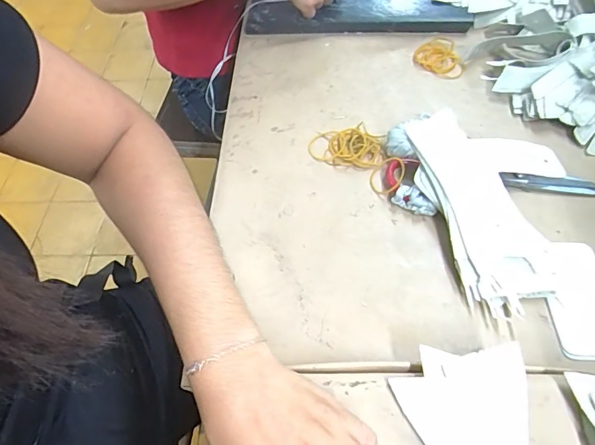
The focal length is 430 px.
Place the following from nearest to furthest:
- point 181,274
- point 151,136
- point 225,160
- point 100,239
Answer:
point 181,274, point 151,136, point 225,160, point 100,239

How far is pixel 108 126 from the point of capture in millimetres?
300

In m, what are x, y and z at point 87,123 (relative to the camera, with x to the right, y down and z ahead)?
(-0.141, -0.067, 0.285)

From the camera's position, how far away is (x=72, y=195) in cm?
52.8

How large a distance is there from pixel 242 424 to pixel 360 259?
0.680ft

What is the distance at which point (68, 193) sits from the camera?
52.6 cm

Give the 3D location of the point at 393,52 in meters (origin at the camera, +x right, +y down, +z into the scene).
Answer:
(0.128, -0.228, 0.571)

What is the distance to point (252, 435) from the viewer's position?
0.244 metres

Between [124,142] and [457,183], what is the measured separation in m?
0.304

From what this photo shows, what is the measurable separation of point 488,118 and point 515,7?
0.211 meters

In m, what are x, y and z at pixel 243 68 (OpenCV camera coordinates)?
(-0.072, -0.207, 0.570)

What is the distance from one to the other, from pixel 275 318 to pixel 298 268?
0.053 meters

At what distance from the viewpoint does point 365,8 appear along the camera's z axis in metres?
0.592

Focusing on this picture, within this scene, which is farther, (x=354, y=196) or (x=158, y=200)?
(x=354, y=196)

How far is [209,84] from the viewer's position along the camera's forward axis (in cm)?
69.0

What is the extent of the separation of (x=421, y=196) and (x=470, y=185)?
0.048 metres

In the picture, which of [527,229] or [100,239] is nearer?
[527,229]

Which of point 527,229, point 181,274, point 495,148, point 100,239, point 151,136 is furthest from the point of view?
point 100,239

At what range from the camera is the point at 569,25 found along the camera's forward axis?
0.518 m

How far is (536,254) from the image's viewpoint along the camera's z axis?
1.291ft

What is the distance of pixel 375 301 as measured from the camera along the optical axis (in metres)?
0.393

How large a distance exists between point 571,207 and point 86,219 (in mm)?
555

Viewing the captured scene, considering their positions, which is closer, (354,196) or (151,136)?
(151,136)
